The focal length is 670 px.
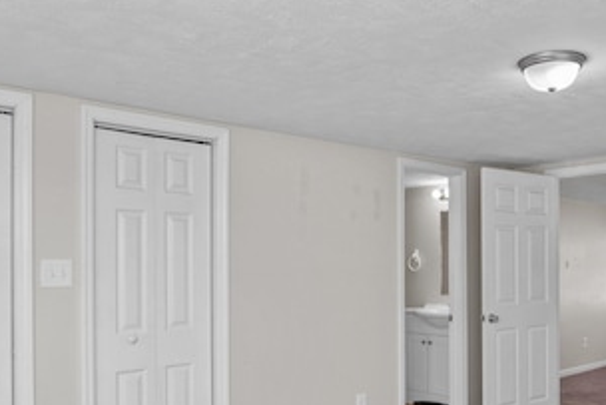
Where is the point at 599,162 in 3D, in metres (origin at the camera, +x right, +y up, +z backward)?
(2.26, 0.31, -4.88)

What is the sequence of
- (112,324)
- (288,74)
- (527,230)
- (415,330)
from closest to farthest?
(288,74)
(112,324)
(527,230)
(415,330)

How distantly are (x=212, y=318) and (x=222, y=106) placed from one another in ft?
3.86

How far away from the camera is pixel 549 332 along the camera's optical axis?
16.7ft

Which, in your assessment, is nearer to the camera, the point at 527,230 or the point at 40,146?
the point at 40,146

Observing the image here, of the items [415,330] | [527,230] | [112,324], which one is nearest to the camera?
[112,324]

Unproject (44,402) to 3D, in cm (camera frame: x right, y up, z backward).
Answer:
(-118, -94, -329)

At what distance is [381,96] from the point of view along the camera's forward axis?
3.23 metres

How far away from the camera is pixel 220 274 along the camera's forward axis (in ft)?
12.7

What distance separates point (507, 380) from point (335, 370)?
1.42 meters

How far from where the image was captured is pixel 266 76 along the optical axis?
2.98m

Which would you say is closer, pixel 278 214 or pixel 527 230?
pixel 278 214

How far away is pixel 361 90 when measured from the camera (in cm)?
313

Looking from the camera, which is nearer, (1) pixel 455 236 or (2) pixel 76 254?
(2) pixel 76 254

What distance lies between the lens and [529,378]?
494 cm

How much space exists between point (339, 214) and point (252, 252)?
2.30ft

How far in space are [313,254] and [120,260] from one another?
1.20 meters

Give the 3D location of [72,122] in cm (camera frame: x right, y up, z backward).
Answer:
(-106, 36, -347)

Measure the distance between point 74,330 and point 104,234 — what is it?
1.61ft

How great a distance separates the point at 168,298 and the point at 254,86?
129 cm

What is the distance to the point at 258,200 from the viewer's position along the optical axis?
13.3 feet

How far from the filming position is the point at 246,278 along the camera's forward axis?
3.98m

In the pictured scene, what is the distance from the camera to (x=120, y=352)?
3562 mm
